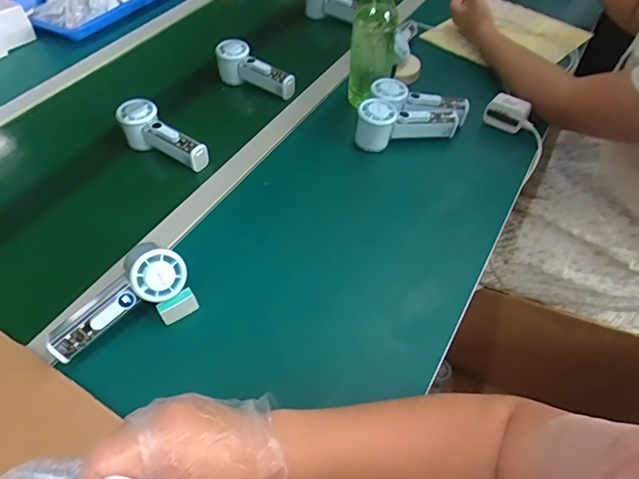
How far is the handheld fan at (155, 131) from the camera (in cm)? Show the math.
Endpoints: (119, 105), (200, 171)
Physical size ≈ 15.6 cm
Size in the image = √((200 − 119)² + (171 − 105)²) = 104 px
Focal length ≈ 450 px
Distance = focal length × physical size / size in the image = 450 × 15.6 / 104 = 67.5 cm
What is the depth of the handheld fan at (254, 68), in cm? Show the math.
Endpoints: (215, 57), (295, 78)
Physical size ≈ 14.5 cm
Size in the image = √((295 − 215)² + (78 − 57)²) = 83 px
Distance = focal length × physical size / size in the image = 450 × 14.5 / 83 = 78.6 cm
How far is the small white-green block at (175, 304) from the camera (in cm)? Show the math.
Endpoints: (160, 317), (195, 297)
Physical size ≈ 4.5 cm
Size in the image = √((195 − 160)² + (317 − 297)²) = 40 px
Distance = focal length × physical size / size in the image = 450 × 4.5 / 40 = 50.6 cm
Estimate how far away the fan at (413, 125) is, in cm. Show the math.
Endpoints: (357, 114), (456, 131)
Physical size ≈ 15.5 cm
Size in the image = √((456 − 357)² + (131 − 114)²) = 100 px
Distance = focal length × physical size / size in the image = 450 × 15.5 / 100 = 69.8 cm
